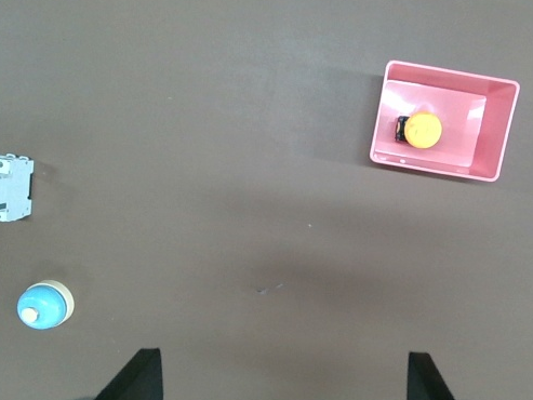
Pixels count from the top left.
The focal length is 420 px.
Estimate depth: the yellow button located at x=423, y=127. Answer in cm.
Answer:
44.0 cm.
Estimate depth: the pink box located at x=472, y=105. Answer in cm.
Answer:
51.3 cm.
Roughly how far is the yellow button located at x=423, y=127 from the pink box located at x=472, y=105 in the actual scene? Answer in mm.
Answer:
116 mm.
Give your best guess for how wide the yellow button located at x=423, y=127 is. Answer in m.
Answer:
0.039 m.
